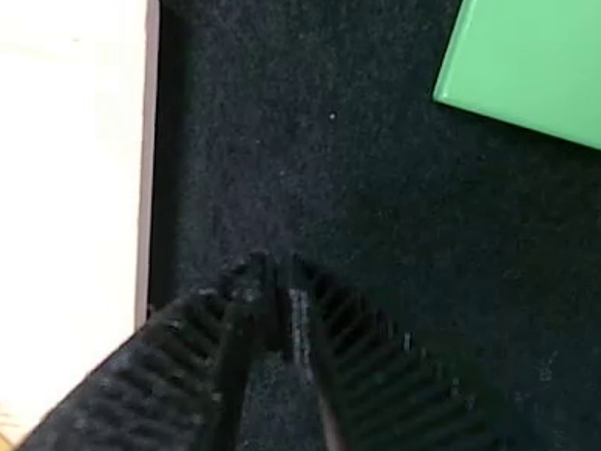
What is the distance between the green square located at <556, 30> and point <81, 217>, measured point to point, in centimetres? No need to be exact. ~10cm.
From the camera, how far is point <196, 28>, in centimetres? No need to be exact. ~14cm.
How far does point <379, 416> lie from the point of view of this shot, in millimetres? ~93mm.
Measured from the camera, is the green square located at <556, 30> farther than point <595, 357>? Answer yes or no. No.
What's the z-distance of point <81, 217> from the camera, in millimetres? ~145mm.
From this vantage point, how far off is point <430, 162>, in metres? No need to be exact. ~0.14m.
